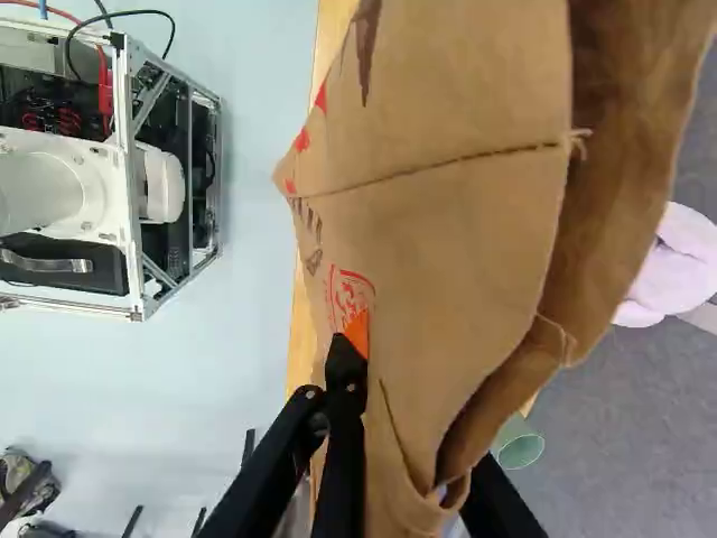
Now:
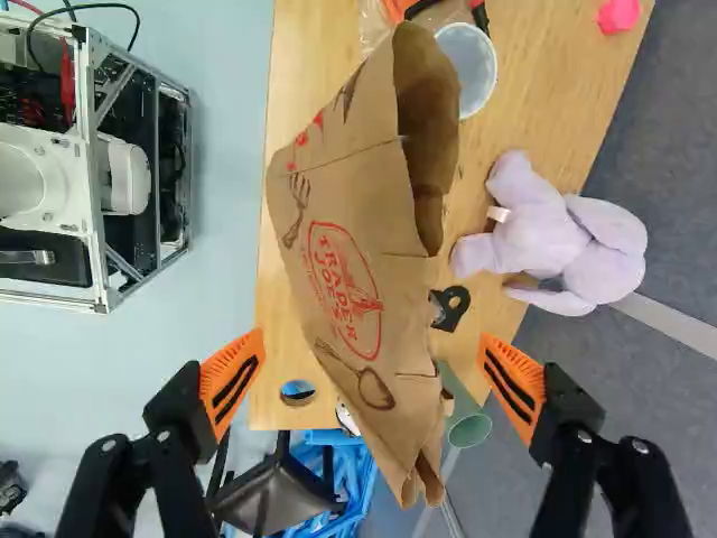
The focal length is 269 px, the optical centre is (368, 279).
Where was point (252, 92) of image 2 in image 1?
[280, 98]
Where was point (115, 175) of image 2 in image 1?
[152, 184]
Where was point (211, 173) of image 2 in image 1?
[239, 179]
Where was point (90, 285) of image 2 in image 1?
[126, 293]
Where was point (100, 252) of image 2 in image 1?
[137, 261]
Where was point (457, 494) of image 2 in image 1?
hidden
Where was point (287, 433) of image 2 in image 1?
hidden
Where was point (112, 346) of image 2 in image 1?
[144, 350]
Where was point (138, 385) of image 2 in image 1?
[167, 387]
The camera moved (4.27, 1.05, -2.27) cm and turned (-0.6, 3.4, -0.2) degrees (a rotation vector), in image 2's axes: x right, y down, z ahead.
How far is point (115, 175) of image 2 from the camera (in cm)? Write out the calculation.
Same point in image 1: (152, 184)
Lens distortion: small
Corrected for the turn = (152, 184) rotated by (0.6, -3.4, 0.2) degrees = (124, 175)
Parallax in x = 124 - 115 = 9 px, too small to triangulate
Depth: about 61.3 cm
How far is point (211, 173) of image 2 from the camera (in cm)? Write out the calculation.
Same point in image 1: (239, 179)
Lens distortion: small
Corrected for the turn = (239, 179) rotated by (0.6, -3.4, 0.2) degrees = (219, 172)
Parallax in x = 219 - 211 = 8 px, too small to triangulate
Depth: about 102.4 cm
